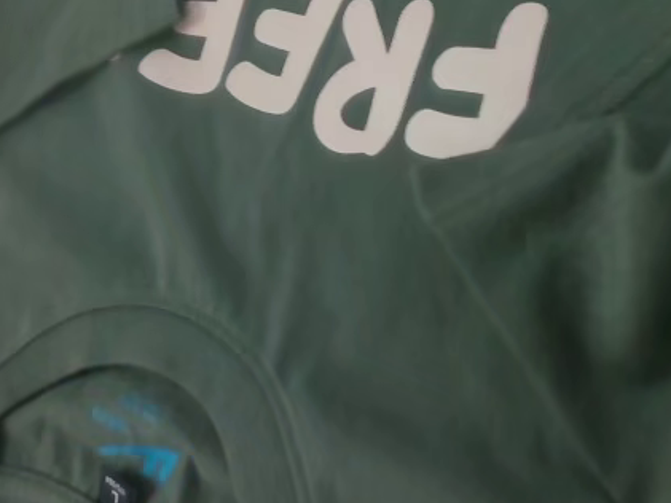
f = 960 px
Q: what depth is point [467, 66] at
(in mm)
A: Around 275 mm
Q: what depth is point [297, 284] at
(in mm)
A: Around 292 mm
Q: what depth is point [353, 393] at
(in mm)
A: Around 272 mm
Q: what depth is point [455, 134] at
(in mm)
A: Around 272 mm
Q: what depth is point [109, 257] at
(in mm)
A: Around 341 mm
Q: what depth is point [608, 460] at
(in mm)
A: Around 226 mm
